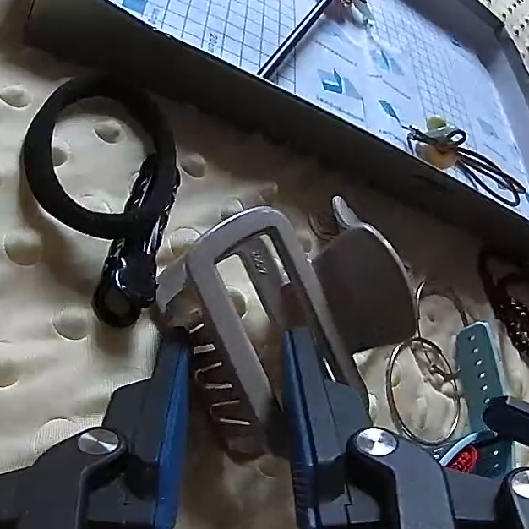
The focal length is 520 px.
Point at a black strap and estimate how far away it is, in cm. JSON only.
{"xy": [38, 166], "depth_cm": 12.5}
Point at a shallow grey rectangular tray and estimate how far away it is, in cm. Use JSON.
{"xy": [70, 21], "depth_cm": 15.8}
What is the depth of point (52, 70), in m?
0.158
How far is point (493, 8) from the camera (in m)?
0.448
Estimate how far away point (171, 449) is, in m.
0.081
